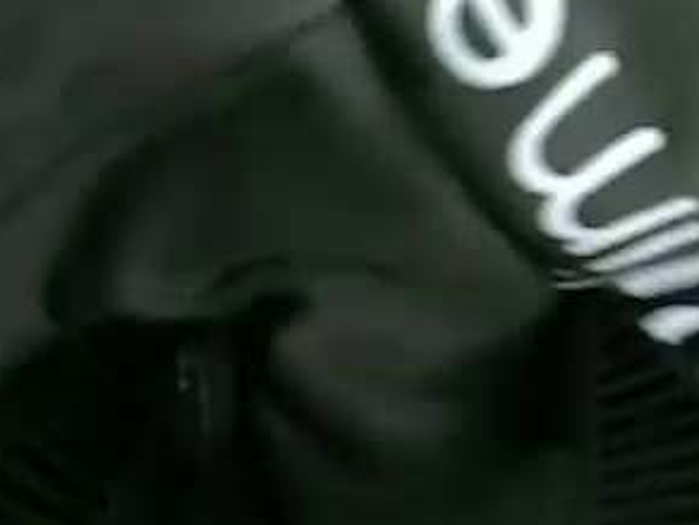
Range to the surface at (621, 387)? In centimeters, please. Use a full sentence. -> In this image, the depth of the surface at (621, 387) is roughly 10.9 cm.
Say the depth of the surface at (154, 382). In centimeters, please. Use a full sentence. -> Measured from the camera, the surface at (154, 382) is 11.2 cm away.
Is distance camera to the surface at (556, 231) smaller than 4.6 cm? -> No.
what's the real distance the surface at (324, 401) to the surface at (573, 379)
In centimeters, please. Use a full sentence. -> The segment joining the surface at (324, 401) and the surface at (573, 379) has a length of 2.5 cm.
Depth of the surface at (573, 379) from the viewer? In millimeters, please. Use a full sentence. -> The distance between the lens and the surface at (573, 379) is 111 mm.
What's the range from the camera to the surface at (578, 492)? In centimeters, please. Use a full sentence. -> The surface at (578, 492) has a depth from the camera of 9.8 cm.
